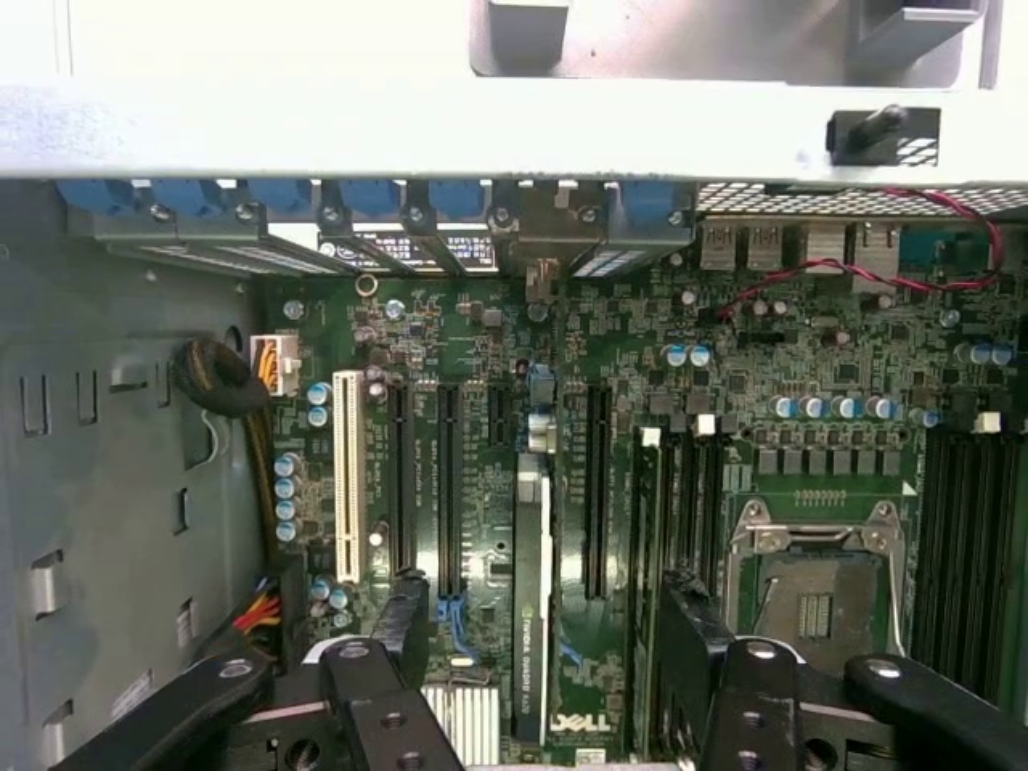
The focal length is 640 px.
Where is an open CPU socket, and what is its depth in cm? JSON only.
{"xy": [810, 603], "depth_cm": 27.0}
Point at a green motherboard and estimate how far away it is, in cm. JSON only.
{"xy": [481, 371], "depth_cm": 26.2}
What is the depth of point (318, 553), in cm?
26.5
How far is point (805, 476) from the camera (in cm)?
26.5
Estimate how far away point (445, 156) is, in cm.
10.9
